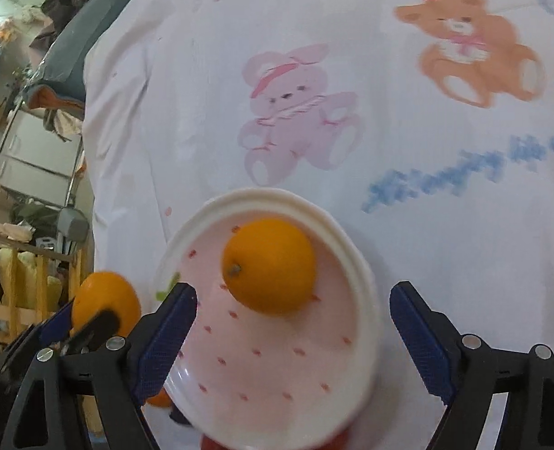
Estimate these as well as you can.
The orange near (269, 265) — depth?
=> 0.156 metres
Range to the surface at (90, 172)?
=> 0.386 metres
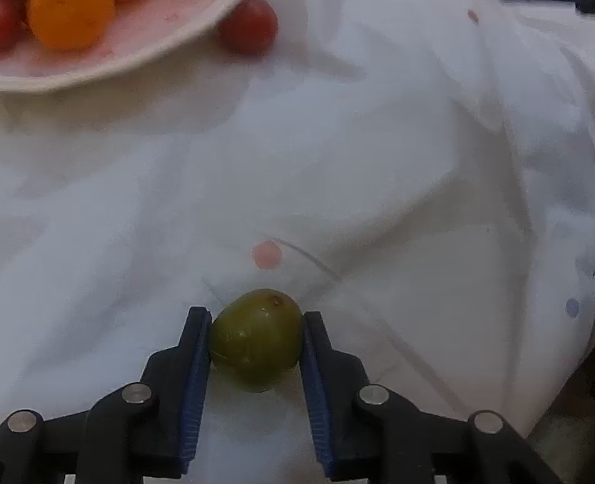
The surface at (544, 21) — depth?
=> 0.223 metres
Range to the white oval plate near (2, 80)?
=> 0.122 metres
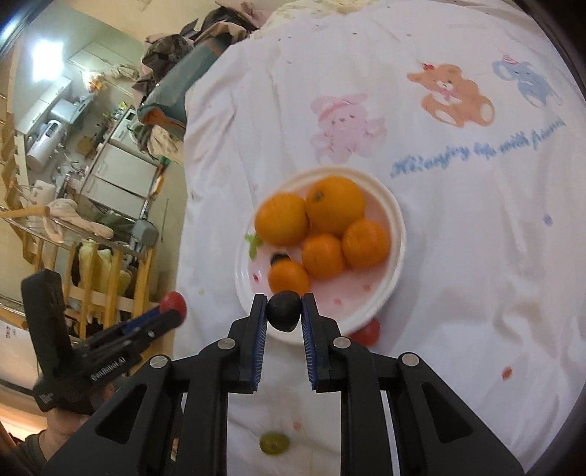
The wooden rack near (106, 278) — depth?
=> 1.348 metres
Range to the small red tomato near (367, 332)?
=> 0.172 metres
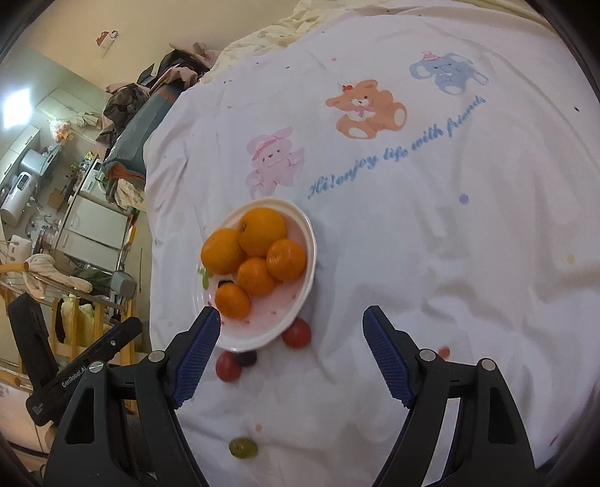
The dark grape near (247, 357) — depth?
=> 0.241 metres
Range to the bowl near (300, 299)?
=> 0.219 metres
